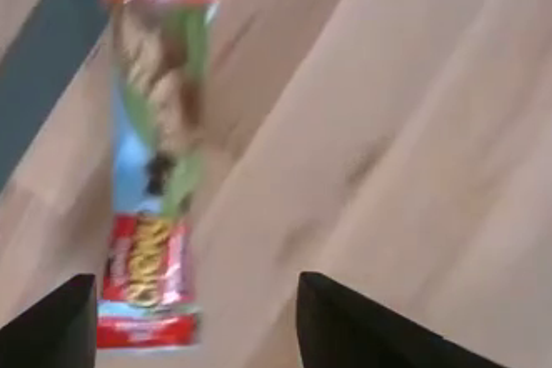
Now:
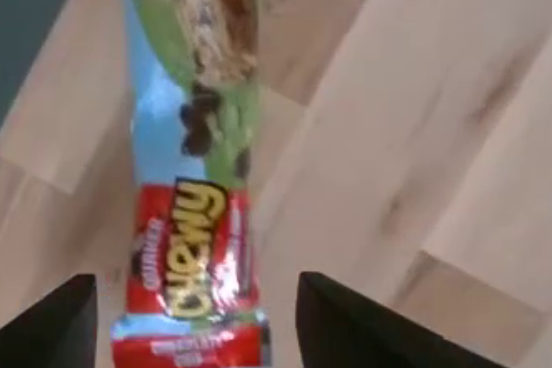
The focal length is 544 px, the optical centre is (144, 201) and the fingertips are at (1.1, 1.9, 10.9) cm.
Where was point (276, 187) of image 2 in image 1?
[207, 222]
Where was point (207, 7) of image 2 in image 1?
[169, 98]
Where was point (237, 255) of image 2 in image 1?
[180, 266]
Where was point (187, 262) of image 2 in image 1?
[144, 268]
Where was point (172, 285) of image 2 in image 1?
[133, 283]
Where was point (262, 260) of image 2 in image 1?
[197, 270]
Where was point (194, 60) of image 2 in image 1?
[157, 133]
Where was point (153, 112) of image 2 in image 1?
[127, 164]
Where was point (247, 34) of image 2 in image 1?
[196, 116]
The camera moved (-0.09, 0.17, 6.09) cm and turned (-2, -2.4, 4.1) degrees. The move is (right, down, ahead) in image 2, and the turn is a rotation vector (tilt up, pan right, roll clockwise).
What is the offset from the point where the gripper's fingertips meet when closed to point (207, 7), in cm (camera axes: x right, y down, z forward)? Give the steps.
Same point in image 1: (169, 98)
Lens distortion: small
Corrected for the turn = (169, 98) rotated by (2, 2.4, -4.1) degrees = (184, 76)
Shift in y = 76 - 7 = 69 px
Pixels from centre = 76 - 201 = -125 px
Depth = (focal length · move down - pixels from centre · move ahead) / shift = (544 · 0.17 - (-125) · 6.09) / 69 = (92.48 - (-761.25)) / 69 = 853.73 / 69 = 12.4 cm
Right of the camera = (x - centre x) · depth / focal length = (207 - 144) · 12.4 / 544 = 1.4 cm
Down from the camera = (y - centre y) · depth / focal length = (7 - 201) · 12.4 / 544 = -4.4 cm
From the fingertips = (right, down, depth) - fingertips = (1.4, -4.4, 12.4) - (1.1, 1.9, 10.9) = (0.3, -6.3, 1.5) cm
If I closed now, would that point be between the fingertips? no
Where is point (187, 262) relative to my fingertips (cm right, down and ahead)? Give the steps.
Same point in image 1: (144, 268)
Lens distortion: small
Corrected for the turn = (144, 268) rotated by (2, 2.4, -4.1) degrees = (171, 248)
Shift in x = 171 - 187 = -16 px
Pixels from centre = 171 - 144 = 27 px
Depth = (focal length · move right - pixels from centre · move ahead) / shift = (544 · (-0.09) - 27 · 6.09) / (-16) = (-48.96 - 164.43) / (-16) = -213.39 / (-16) = 13.3 cm
Right of the camera = (x - centre x) · depth / focal length = (187 - 144) · 13.3 / 544 = 1.1 cm
Down from the camera = (y - centre y) · depth / focal length = (262 - 201) · 13.3 / 544 = 1.5 cm
From the fingertips = (right, down, depth) - fingertips = (1.1, 1.5, 13.3) - (1.1, 1.9, 10.9) = (0.0, -0.4, 2.4) cm
If I closed now, would that point be between the fingertips? no
